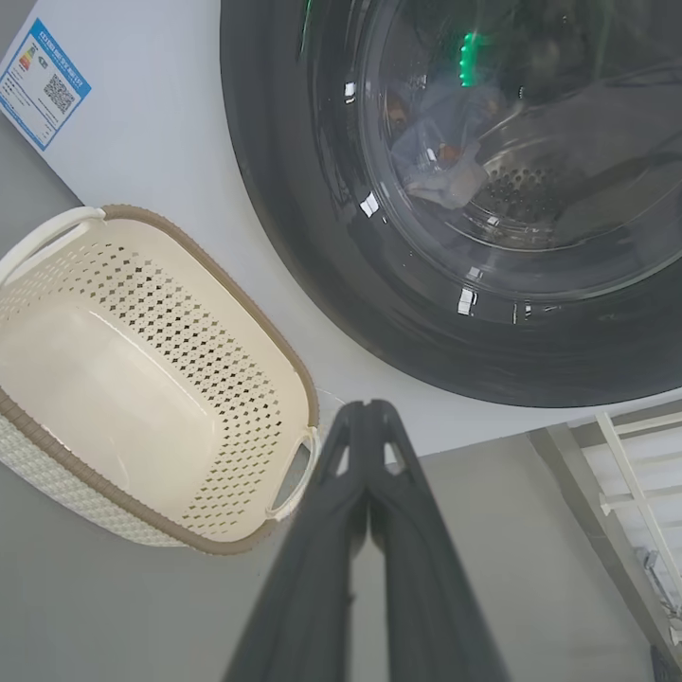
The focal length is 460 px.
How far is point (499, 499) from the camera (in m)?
1.09
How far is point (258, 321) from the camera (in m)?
0.48
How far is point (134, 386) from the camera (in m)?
0.48
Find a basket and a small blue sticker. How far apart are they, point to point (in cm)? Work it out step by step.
Basket: pixel (130, 386), depth ≈ 47.7 cm
Small blue sticker: pixel (42, 91), depth ≈ 40.5 cm
Difference in the image plane ≈ 28.2 cm
Depth difference = 47.7 − 40.5 = 7.2 cm
Total distance = √(difference in the image plane² + depth difference²) = √(28.2² + 7.2²) = 29.1 cm
